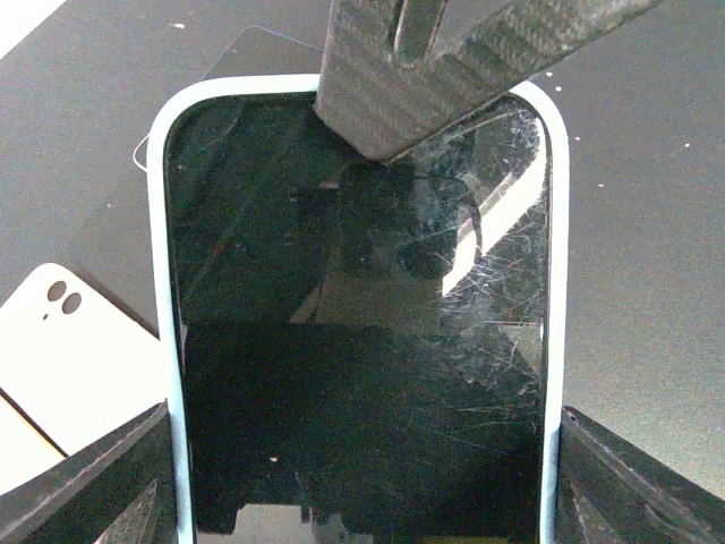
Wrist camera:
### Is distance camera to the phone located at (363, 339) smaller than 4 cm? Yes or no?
no

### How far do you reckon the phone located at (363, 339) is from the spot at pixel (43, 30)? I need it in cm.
50.6

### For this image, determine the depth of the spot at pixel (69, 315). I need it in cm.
28.6

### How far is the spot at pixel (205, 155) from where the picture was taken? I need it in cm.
7.8

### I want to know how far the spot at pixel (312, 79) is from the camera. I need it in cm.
7.7

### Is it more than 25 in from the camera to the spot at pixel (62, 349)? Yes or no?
no

